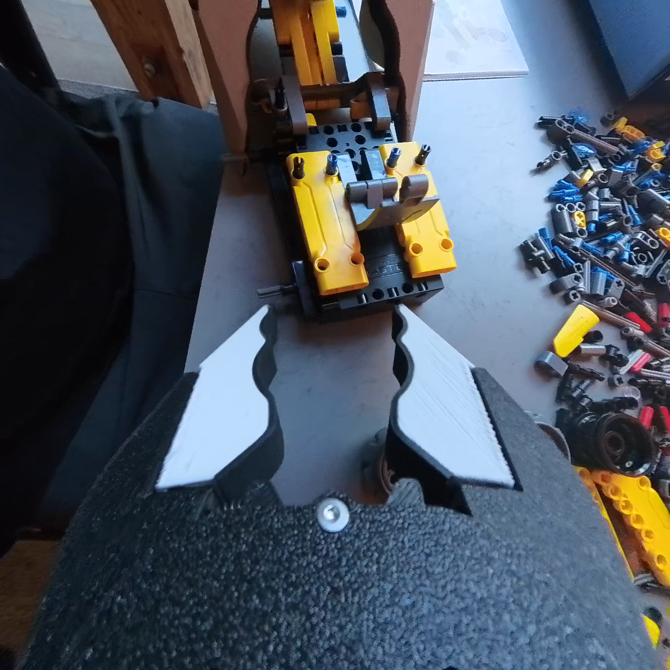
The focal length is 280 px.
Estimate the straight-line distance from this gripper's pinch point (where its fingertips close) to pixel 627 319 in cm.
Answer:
18.5

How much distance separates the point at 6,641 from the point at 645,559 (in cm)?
113.4

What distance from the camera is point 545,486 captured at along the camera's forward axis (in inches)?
2.38

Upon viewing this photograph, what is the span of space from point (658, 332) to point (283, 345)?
234 mm

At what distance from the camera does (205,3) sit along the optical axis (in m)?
0.116

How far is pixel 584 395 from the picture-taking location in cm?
16.1

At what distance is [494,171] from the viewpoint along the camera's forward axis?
7.68 inches

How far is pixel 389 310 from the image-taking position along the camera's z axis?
160 millimetres

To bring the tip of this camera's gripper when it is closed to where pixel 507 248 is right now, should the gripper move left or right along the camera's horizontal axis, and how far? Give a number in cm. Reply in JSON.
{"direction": "right", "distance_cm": 11.3}

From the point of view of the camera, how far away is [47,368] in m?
0.188

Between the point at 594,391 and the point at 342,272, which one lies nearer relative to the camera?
the point at 342,272

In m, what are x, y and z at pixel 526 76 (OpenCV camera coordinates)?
(0.149, -0.200, 0.218)

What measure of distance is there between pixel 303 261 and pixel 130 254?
7.04 inches

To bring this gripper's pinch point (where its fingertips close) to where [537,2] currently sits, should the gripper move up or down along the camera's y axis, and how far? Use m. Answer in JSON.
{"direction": "up", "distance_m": 0.268}

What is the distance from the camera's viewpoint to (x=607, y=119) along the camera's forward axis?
214 mm

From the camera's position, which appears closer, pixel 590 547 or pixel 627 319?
pixel 590 547

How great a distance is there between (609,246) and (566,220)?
3.7 centimetres

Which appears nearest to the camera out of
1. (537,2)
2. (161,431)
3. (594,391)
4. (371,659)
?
(371,659)

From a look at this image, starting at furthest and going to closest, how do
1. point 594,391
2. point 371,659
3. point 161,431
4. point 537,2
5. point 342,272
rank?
point 537,2, point 594,391, point 342,272, point 161,431, point 371,659

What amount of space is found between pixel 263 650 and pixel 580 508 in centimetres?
6.2

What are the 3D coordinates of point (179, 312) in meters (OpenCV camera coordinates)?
(-0.131, -0.019, 0.238)

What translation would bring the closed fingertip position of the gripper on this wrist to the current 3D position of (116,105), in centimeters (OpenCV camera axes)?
(-20.7, -20.4, 11.5)

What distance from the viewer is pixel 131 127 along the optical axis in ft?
0.851

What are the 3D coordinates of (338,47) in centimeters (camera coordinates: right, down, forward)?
(0.2, -18.1, 17.7)

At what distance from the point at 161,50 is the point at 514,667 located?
120.0cm

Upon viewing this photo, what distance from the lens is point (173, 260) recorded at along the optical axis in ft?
0.792

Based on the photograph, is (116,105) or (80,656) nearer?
(80,656)
